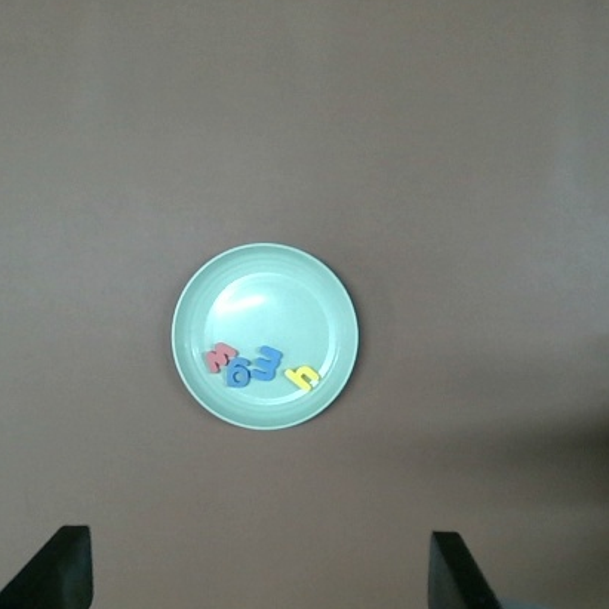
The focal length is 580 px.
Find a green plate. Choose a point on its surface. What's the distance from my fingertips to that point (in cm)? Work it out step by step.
Where the fingertips would meet: at (261, 559), depth ≈ 16.4 cm
Green plate: at (264, 298), depth ≈ 63.2 cm
Ahead = object depth - fingertip depth = 63.2 - 16.4 = 46.8 cm
Right of the fingertips ≈ -2.6 cm
Down from the fingertips ≈ -11.1 cm
Distance = sqrt(ahead^2 + right^2 + down^2) = sqrt(46.8^2 + (-2.6)^2 + (-11.1)^2) = 48.2 cm
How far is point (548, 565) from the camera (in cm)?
64.7
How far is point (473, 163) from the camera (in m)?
0.623
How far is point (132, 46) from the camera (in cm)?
62.4
